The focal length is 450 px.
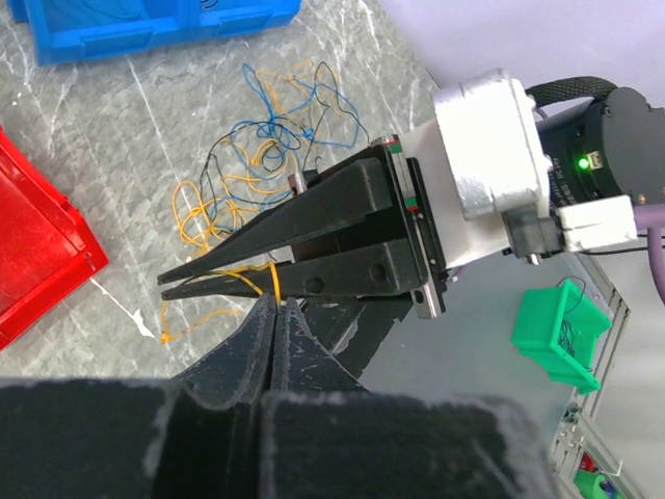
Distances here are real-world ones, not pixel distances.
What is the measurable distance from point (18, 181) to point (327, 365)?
0.418 meters

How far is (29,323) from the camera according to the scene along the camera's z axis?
0.365m

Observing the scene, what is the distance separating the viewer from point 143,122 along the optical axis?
0.480 metres

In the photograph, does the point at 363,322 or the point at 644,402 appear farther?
the point at 644,402

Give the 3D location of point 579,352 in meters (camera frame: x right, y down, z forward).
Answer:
(0.425, 0.179, 0.802)

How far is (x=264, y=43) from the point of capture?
585mm

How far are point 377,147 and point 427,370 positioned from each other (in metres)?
0.519

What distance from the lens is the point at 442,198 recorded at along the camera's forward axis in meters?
0.188

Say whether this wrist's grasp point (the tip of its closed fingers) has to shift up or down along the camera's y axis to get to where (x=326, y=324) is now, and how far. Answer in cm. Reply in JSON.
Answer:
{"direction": "down", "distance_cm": 7.6}

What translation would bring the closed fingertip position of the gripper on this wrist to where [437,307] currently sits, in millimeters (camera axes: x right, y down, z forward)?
(62, 6, 46)

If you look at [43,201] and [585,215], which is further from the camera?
[43,201]

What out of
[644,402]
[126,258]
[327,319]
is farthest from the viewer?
[644,402]

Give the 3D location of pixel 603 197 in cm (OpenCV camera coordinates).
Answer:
(10.9, -2.1, 18.9)

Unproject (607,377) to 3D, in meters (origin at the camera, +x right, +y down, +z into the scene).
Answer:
(0.534, 0.250, 0.907)

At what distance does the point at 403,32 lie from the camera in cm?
77.3

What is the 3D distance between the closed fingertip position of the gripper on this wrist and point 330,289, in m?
0.053

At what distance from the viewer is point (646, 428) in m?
1.462

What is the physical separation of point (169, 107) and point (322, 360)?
0.484 m

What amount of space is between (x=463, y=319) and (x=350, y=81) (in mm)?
395

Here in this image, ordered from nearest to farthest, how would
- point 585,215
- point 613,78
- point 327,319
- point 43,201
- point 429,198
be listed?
point 585,215 < point 429,198 < point 43,201 < point 327,319 < point 613,78

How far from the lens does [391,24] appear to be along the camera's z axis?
28.60 inches

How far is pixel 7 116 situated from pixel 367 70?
1.562 ft

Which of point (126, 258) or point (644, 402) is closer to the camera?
point (126, 258)

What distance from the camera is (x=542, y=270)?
2.735ft

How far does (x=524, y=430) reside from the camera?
3.3cm

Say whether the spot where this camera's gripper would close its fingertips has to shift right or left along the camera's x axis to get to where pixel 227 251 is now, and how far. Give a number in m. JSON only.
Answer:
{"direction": "left", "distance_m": 0.033}

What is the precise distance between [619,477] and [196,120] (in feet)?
3.071
